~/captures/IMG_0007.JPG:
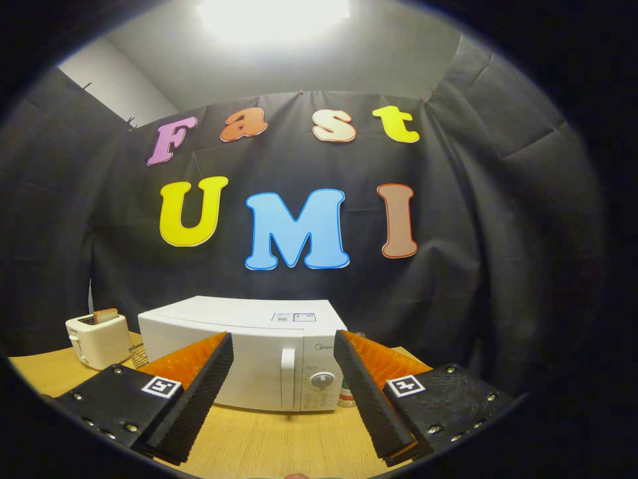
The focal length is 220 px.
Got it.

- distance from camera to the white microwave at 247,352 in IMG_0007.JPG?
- 0.287 m.
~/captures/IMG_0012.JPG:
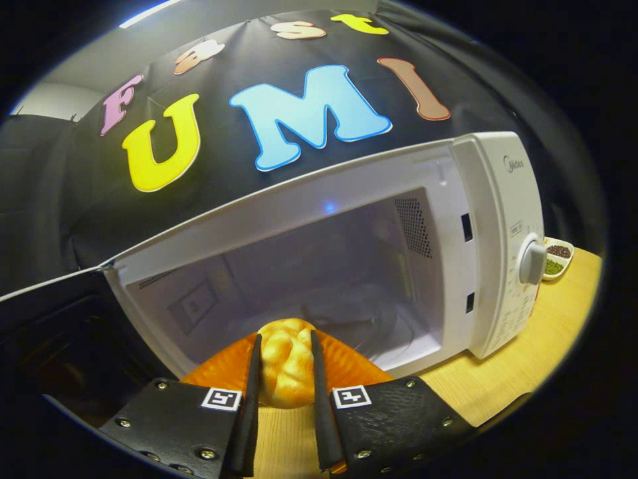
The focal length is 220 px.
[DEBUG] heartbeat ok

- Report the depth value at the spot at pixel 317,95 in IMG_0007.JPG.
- 0.855 m.
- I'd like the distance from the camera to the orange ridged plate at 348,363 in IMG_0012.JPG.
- 0.093 m.
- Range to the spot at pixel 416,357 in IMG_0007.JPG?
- 0.640 m.
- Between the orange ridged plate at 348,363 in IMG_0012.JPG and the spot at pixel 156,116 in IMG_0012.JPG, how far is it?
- 0.824 m.
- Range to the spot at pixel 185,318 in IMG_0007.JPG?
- 0.324 m.
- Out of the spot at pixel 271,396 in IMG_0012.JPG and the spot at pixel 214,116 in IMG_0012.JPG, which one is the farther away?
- The spot at pixel 214,116 in IMG_0012.JPG.
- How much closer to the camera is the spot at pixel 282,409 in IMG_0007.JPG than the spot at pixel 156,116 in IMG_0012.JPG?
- 0.159 m.
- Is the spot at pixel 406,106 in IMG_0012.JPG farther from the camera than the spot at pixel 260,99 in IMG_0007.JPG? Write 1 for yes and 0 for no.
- 0
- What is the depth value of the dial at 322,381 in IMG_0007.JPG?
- 0.289 m.
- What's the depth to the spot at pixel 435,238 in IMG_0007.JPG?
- 0.706 m.
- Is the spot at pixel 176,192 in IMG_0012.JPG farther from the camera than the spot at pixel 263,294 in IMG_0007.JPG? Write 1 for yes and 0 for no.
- 0
